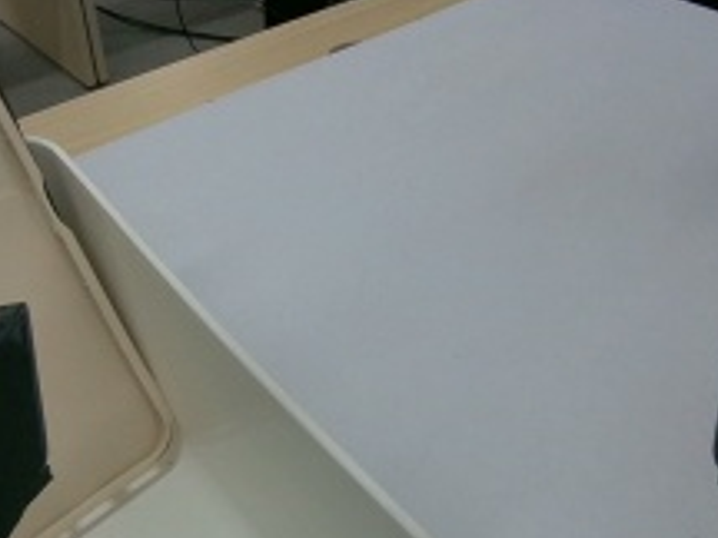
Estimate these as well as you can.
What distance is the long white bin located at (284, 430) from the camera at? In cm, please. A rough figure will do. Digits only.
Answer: 18
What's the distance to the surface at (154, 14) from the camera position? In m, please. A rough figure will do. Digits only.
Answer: 2.08
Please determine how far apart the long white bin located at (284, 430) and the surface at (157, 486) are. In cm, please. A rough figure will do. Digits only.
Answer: 10
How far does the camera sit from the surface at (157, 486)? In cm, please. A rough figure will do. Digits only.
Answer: 26
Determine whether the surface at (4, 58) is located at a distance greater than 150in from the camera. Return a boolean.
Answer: False
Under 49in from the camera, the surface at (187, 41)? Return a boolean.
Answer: False
